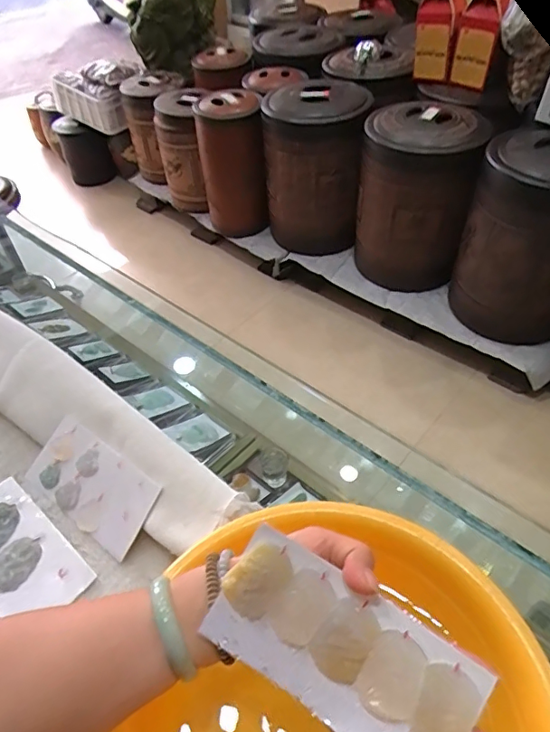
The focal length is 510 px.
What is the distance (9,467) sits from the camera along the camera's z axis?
0.54 m

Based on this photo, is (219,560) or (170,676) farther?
(219,560)

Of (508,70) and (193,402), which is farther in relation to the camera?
(508,70)

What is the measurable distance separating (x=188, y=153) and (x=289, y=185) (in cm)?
55.6

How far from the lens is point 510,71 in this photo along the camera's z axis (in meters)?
1.62

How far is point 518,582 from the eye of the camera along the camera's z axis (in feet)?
1.85

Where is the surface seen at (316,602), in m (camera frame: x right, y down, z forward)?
(0.025, 0.143, 0.311)

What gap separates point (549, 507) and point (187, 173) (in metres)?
1.86

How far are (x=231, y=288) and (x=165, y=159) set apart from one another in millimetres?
694

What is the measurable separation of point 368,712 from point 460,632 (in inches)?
4.44

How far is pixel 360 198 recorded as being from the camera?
1776 millimetres

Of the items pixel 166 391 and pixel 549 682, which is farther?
pixel 166 391

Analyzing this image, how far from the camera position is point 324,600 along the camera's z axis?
31.1 centimetres

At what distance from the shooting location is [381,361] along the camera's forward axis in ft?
6.09

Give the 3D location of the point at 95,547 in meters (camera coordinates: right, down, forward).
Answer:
(-0.169, 0.171, 0.484)

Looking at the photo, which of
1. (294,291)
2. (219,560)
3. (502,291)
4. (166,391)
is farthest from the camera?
(294,291)

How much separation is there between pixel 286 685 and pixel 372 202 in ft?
5.38

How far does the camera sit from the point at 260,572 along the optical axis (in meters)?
0.31

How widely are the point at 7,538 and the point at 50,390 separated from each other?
15.7 cm

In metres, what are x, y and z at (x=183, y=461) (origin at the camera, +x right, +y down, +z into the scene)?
(-0.088, 0.091, 0.492)

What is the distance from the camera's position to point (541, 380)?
1.60 meters

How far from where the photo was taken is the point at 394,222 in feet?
5.61

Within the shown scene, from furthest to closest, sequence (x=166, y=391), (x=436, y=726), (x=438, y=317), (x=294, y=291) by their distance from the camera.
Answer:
(x=294, y=291), (x=438, y=317), (x=166, y=391), (x=436, y=726)
